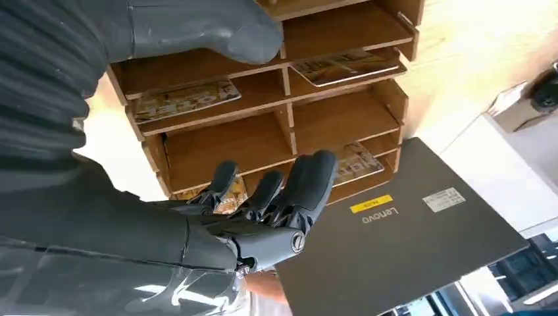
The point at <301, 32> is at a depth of 20.9cm.
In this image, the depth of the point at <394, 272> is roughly 37.4cm.
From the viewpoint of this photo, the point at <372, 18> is 22.0cm away.
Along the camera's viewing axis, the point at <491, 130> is 60.5cm out.
